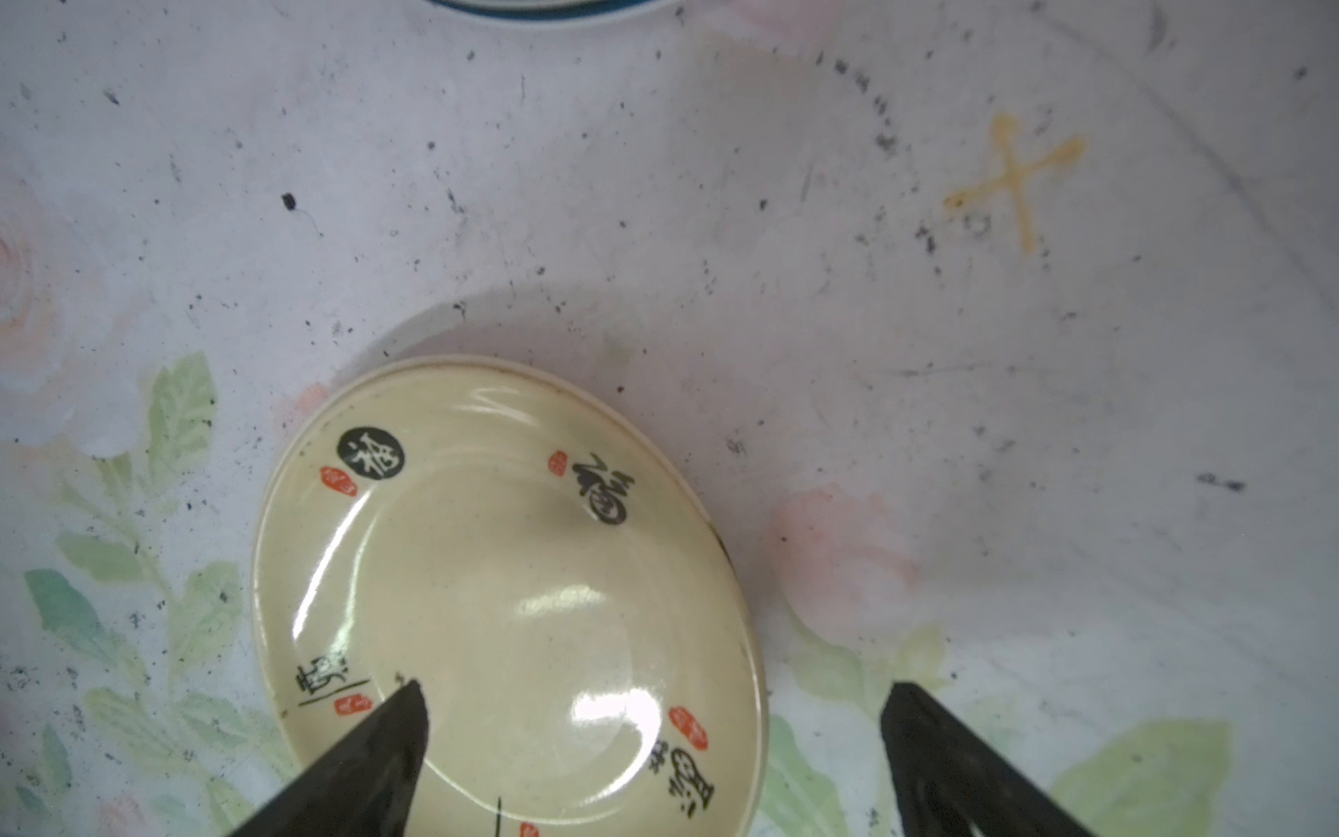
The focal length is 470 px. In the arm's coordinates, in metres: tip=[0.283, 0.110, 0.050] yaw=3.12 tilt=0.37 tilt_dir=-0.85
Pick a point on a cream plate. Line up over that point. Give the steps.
Cream plate: at (490, 550)
Going straight down, the gripper lands at: (677, 632)
Error right in the image ≈ -0.057 m
Error up in the image ≈ 0.013 m
Image right, in the arm's axes = (cos(yaw), sin(yaw)) = (cos(3.12), sin(3.12)) = (-1.000, 0.022)
Image up, in the arm's axes = (-sin(yaw), cos(yaw)) = (-0.022, -1.000)
Move = error right × image right + error up × image up = -0.057 × (-1.000, 0.022) + 0.013 × (-0.022, -1.000) = (0.057, -0.014) m
Target = tip + move = (0.283, 0.110) + (0.057, -0.014) = (0.340, 0.096) m
Distance to move = √(0.057² + (-0.014)²) = 0.059 m
Already lined up (within 0.02 m)? 0.059 ≥ 0.02, so no
